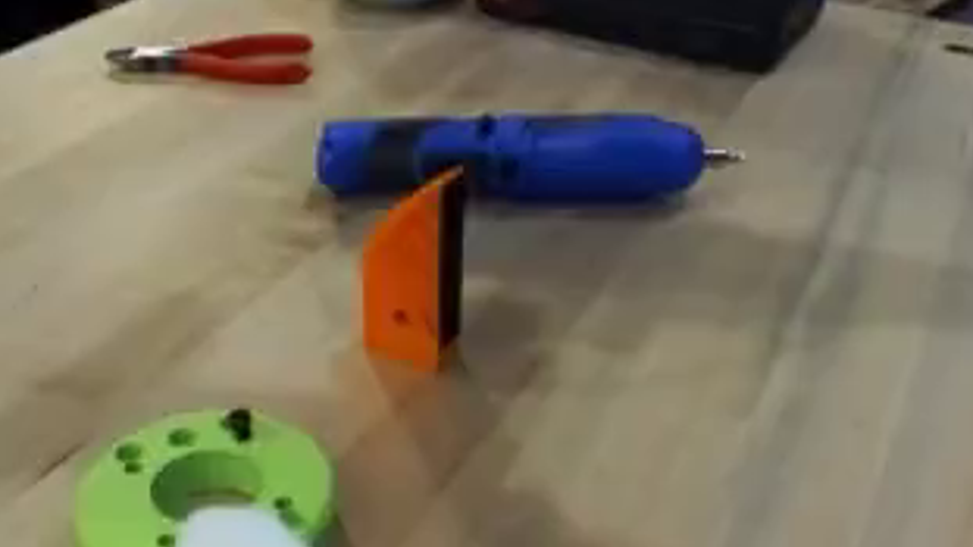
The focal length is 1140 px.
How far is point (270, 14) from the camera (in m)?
0.84
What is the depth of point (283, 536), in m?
0.15
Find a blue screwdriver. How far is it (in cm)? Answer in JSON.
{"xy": [545, 157], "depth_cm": 59.0}
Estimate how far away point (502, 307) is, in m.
0.53
